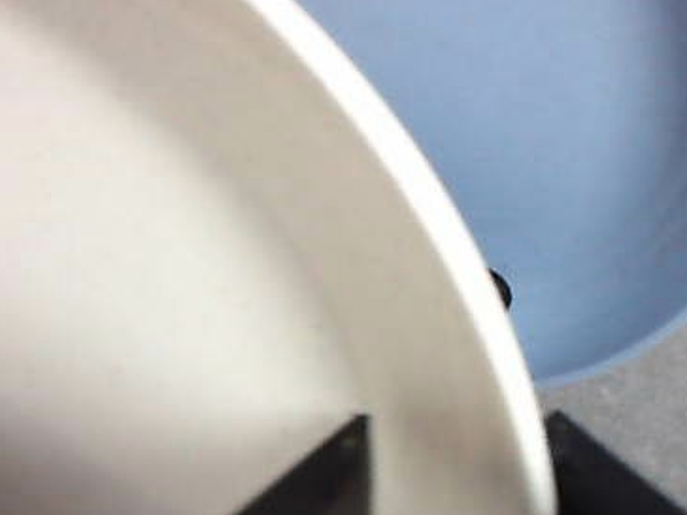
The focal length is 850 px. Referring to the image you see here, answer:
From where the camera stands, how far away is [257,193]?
0.13m

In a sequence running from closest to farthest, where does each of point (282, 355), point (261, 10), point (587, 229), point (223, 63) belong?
1. point (261, 10)
2. point (223, 63)
3. point (282, 355)
4. point (587, 229)

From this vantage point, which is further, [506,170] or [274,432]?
[506,170]

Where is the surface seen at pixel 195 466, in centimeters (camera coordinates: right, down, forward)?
(-2.6, 3.7, 15.4)

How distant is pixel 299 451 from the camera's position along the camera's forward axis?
14.4 cm

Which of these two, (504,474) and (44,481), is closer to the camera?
(504,474)

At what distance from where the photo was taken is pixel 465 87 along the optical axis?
23.6 cm

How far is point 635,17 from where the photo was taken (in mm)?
201

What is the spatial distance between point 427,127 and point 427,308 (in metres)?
0.14

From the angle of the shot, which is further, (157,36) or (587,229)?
(587,229)

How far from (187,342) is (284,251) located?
2.7cm

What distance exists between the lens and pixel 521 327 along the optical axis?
24.6 centimetres

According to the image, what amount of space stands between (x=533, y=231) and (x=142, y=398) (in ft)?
0.40

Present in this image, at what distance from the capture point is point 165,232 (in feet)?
0.47

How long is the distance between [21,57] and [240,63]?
4.7 centimetres

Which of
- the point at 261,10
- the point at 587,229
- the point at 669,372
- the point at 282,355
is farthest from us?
the point at 669,372

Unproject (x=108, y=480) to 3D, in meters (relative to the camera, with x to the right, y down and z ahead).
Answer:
(-0.043, 0.041, 0.165)

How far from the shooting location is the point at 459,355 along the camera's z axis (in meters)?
0.10

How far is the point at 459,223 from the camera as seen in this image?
0.10 metres

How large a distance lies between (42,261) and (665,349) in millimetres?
223

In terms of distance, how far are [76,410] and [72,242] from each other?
3.3 cm

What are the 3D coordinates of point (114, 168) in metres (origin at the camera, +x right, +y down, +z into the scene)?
(-0.036, -0.014, 0.143)

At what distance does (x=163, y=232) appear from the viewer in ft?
0.47
